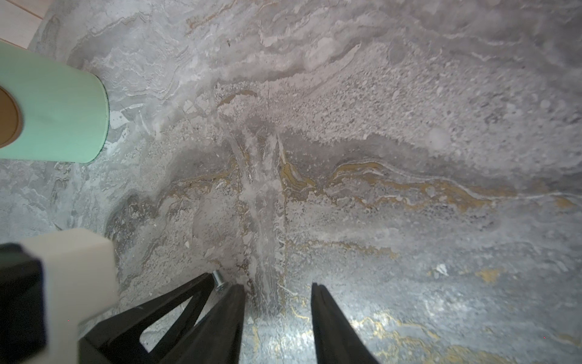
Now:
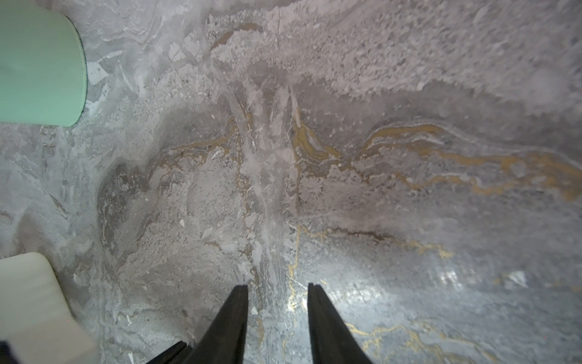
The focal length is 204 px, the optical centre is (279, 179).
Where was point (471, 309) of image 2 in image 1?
[415, 297]
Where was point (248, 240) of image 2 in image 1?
[245, 256]
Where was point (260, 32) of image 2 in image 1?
[255, 96]
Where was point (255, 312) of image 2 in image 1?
[251, 321]
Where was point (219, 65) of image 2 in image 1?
[224, 118]
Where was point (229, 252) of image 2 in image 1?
[228, 268]
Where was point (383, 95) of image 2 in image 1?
[341, 142]
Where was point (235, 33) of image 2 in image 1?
[236, 96]
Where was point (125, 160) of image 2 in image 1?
[137, 191]
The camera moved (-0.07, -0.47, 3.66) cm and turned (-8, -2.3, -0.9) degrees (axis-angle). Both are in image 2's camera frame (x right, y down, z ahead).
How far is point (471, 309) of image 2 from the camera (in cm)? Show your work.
Match in image 1: (415, 297)
Lens distortion: small, but non-square pixels can throw off triangulation
Estimated depth ≈ 9.5 cm
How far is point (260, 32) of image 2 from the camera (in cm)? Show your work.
Match in image 1: (255, 96)
Lens distortion: small, but non-square pixels can throw off triangulation
Estimated depth ≈ 12.1 cm
